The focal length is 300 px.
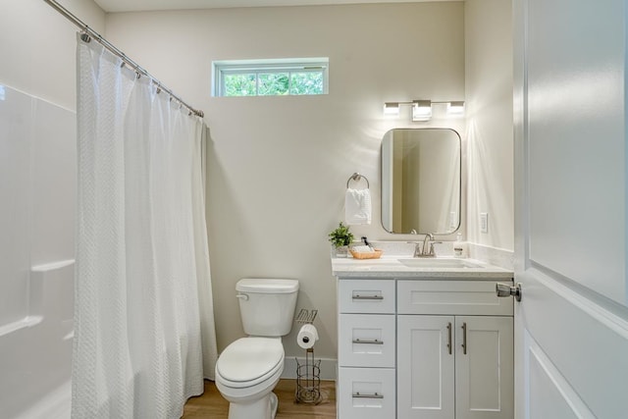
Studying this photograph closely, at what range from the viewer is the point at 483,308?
4.94 ft

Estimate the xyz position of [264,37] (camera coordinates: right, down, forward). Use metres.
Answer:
(-0.37, -1.28, 2.20)

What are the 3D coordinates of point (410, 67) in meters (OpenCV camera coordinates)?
(0.70, -1.02, 2.13)

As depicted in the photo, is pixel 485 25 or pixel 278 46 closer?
pixel 485 25

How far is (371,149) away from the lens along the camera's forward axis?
7.04 feet

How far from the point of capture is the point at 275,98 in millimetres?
2184

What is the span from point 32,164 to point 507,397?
279 centimetres

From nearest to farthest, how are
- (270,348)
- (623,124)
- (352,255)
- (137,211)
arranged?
(623,124), (137,211), (270,348), (352,255)

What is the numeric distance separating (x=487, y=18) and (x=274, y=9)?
143 cm

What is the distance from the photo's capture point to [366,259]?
198cm

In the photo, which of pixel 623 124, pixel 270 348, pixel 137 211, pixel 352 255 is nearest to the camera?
pixel 623 124

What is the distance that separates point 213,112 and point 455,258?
6.65 ft

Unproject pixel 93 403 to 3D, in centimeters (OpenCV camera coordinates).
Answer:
(-86, 76, 116)

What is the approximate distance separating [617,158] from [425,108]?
180 cm

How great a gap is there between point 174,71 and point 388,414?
263 cm

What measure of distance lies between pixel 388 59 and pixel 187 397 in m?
2.66

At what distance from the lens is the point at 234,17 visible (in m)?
2.20

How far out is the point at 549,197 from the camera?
0.65m

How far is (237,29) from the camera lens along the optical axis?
221 centimetres

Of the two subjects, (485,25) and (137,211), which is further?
(485,25)

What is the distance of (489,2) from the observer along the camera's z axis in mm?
1753

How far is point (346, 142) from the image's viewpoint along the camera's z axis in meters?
2.15

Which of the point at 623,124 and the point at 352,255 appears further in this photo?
the point at 352,255
